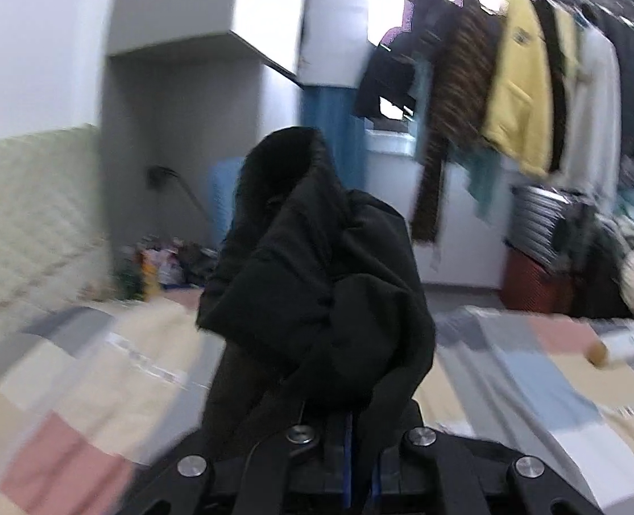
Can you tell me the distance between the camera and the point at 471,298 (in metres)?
2.13

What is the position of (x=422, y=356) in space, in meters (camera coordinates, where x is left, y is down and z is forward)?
(-0.031, 0.029, 0.098)

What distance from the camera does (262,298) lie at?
0.316ft

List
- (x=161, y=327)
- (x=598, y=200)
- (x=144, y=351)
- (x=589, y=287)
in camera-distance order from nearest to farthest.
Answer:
(x=144, y=351) → (x=161, y=327) → (x=598, y=200) → (x=589, y=287)

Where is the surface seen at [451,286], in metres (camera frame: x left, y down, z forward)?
(-0.888, 0.191, 2.197)

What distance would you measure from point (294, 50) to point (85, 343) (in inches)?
54.84

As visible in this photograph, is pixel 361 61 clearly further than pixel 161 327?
Yes

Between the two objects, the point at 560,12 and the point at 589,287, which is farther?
the point at 589,287

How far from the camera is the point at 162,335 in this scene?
683 millimetres

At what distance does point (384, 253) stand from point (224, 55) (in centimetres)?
118.9

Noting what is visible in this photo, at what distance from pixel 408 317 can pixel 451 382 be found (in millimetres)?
598

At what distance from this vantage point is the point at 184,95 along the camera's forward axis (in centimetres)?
115.8

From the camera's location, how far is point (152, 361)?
61.5 centimetres

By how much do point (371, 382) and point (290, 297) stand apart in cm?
3.3

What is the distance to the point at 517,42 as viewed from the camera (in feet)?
2.82

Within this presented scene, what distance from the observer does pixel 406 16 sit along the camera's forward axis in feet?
3.38

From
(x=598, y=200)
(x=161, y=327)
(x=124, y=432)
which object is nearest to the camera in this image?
(x=124, y=432)

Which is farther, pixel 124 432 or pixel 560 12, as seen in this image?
pixel 560 12

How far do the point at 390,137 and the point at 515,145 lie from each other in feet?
3.25

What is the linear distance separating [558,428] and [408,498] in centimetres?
60.1

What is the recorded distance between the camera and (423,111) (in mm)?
1342

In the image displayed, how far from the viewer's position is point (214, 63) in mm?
1101

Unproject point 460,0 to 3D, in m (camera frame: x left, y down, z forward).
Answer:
(-0.450, -0.889, 0.874)
